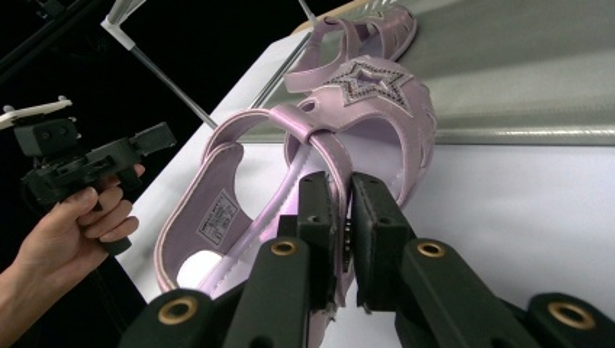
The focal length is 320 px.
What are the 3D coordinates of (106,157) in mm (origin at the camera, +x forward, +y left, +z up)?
(265, 169, 15)

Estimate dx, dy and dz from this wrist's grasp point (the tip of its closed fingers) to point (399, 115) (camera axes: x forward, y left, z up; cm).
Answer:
(2.8, -3.3, 3.5)

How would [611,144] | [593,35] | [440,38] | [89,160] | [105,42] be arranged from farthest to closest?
[105,42] > [440,38] > [89,160] > [593,35] > [611,144]

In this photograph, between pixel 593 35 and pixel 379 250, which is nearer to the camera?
pixel 379 250

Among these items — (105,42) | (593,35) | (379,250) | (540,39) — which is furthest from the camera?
(105,42)

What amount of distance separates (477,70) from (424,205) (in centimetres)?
11.9

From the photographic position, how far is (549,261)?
5.38 inches

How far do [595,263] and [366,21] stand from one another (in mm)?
258

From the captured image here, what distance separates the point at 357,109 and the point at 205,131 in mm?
461

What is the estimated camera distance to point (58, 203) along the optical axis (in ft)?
0.919

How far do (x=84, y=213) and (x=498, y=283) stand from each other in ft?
1.083

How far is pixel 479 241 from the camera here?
160 mm

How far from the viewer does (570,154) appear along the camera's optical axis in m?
0.158

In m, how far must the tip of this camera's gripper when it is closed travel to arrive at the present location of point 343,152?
0.018

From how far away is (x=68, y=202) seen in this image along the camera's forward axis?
0.277m

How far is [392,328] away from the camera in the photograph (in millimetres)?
160

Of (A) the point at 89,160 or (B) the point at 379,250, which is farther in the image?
(A) the point at 89,160

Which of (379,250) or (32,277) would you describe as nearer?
(379,250)

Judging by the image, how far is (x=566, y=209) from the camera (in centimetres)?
14.5

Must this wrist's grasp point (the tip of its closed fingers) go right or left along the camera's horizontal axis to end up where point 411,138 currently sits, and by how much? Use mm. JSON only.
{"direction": "right", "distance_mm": 38}

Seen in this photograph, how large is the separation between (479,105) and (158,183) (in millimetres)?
487

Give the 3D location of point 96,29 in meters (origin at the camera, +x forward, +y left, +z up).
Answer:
(0.924, 0.621, 0.430)

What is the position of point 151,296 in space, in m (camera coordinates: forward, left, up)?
(0.315, 0.156, -0.123)

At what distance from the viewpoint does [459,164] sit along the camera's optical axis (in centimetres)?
19.6

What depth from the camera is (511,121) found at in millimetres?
189

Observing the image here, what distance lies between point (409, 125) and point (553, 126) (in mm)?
87

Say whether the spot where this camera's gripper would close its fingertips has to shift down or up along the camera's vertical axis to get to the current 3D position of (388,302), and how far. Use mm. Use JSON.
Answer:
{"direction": "down", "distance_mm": 24}
